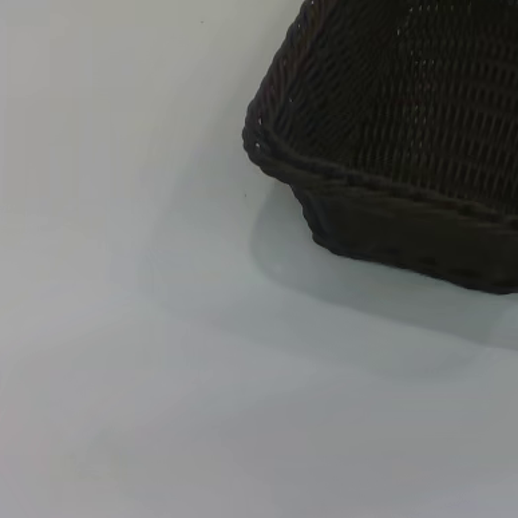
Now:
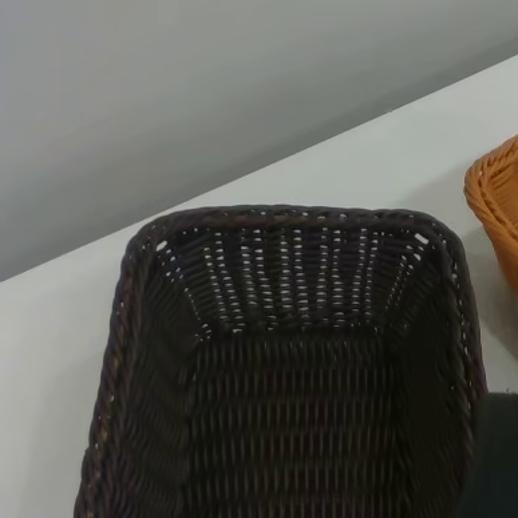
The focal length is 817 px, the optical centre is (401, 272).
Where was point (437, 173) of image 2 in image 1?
out of view
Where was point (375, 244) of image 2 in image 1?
out of view
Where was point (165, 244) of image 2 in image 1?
out of view
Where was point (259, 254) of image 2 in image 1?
out of view
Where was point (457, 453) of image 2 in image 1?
out of view
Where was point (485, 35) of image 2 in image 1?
out of view
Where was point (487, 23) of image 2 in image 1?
out of view
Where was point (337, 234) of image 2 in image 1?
out of view
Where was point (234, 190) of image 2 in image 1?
out of view
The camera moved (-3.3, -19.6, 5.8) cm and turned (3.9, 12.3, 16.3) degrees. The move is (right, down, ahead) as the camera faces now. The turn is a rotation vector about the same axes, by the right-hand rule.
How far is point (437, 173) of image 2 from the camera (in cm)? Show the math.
Match in image 1: out of view, so can't triangulate
Depth ~ 66.7 cm
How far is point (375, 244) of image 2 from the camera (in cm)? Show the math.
Match in image 1: out of view, so can't triangulate
Depth ~ 50.7 cm
